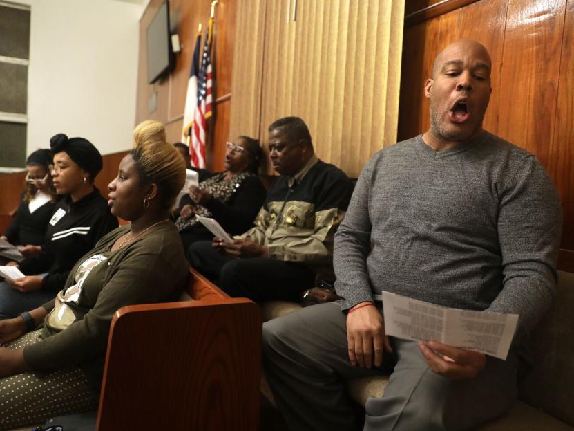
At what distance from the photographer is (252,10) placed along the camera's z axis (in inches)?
144

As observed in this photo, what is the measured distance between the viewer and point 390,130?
223 cm

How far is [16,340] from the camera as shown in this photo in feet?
5.11

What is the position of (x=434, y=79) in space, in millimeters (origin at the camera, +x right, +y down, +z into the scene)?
(485, -448, 1550)

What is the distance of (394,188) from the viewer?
59.7 inches

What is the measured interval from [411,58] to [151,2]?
249 inches

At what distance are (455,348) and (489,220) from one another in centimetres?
43

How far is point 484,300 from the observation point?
1.32 metres

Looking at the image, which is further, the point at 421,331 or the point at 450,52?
the point at 450,52

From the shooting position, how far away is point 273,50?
11.0ft

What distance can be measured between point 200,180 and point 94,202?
4.60 feet

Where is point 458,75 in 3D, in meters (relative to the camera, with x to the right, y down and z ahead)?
(0.54, -0.44, 1.47)

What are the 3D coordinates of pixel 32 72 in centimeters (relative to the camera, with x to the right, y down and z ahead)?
(-413, -232, 742)

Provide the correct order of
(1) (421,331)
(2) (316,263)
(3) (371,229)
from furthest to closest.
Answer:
(2) (316,263)
(3) (371,229)
(1) (421,331)

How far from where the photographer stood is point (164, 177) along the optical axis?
149 cm

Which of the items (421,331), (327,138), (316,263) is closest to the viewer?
(421,331)

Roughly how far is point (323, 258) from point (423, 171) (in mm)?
732

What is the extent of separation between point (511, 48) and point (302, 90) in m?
1.46

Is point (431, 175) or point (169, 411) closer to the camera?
point (169, 411)

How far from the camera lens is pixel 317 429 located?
1.41 m

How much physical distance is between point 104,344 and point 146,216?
0.42 m

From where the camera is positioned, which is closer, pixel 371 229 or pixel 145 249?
pixel 145 249

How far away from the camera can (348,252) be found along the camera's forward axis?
63.0 inches
